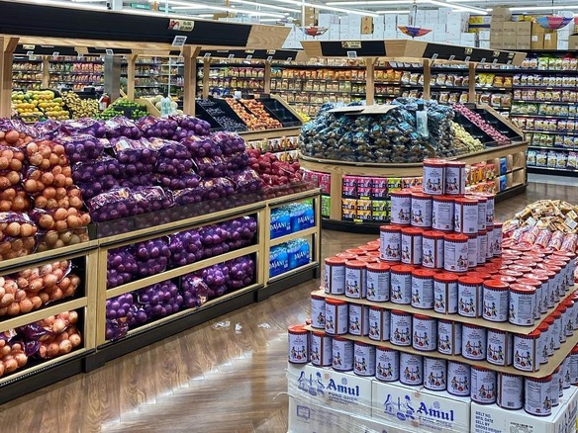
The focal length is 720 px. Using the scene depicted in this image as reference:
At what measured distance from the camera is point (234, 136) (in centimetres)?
556

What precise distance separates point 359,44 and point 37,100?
6141 millimetres

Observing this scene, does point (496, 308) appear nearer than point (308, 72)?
Yes

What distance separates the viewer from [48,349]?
3994 millimetres

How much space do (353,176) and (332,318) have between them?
17.3 feet

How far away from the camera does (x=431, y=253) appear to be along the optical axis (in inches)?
113

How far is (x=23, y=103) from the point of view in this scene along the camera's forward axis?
1147cm

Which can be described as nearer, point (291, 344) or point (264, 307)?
point (291, 344)

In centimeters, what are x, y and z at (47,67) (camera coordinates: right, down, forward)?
(-494, -305, 1492)

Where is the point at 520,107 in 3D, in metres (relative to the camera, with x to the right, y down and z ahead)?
(4.37, -2.07, 13.38)

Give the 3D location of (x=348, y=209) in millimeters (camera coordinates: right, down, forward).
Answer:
(688, -85, 8212)

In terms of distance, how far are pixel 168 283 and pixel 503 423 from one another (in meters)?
2.74

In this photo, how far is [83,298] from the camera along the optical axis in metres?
4.12

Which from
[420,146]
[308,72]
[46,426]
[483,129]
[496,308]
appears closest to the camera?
[496,308]

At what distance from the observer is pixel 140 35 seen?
5.73 m

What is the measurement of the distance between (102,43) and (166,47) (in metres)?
0.60

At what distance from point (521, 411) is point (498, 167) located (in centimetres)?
787

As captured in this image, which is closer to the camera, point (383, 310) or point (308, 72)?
point (383, 310)

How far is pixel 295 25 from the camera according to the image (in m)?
17.7

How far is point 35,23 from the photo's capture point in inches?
193

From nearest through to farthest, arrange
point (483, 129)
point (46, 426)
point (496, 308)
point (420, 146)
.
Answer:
1. point (496, 308)
2. point (46, 426)
3. point (420, 146)
4. point (483, 129)

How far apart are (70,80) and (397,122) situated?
13503 millimetres

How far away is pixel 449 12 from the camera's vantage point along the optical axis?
12811 millimetres
